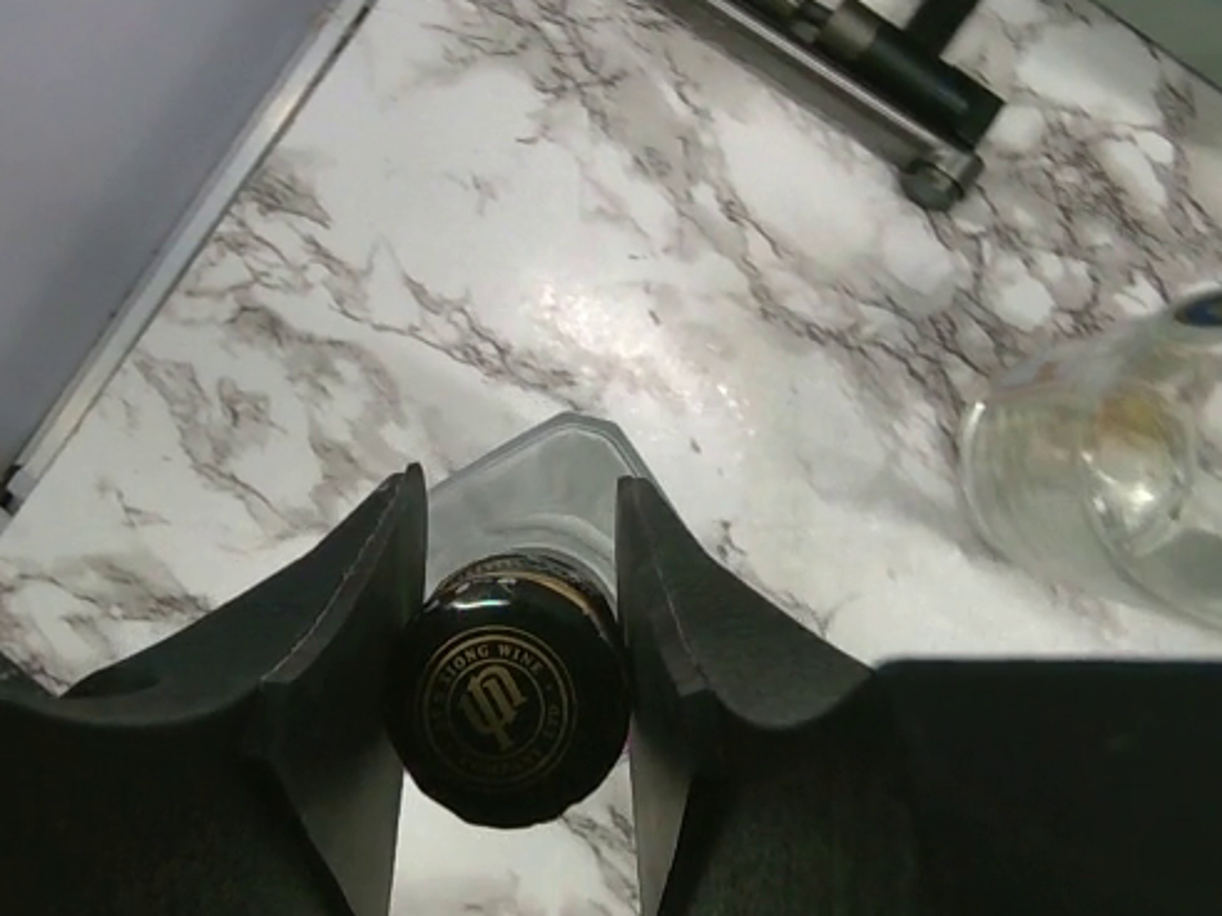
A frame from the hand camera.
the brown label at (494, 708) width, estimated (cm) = 2
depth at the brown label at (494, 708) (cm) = 11
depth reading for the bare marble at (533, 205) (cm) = 40
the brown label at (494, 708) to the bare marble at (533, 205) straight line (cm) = 31
